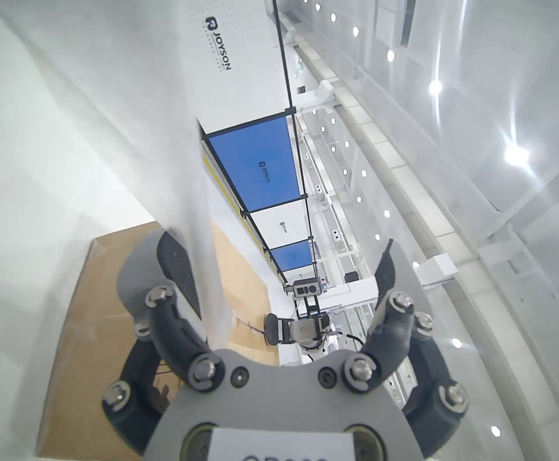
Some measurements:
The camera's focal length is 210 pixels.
[request] What distance separates the spot at (437, 153) from the camera, in metres? Just the number.
[reply] 4.81
[request] The spot at (105, 261) from the spot at (230, 144), distance, in metres? Just the number.
[reply] 2.49
[request] how far away is the spot at (277, 106) from the camera in this shot
I need it in metres. Just the number.
[reply] 2.17
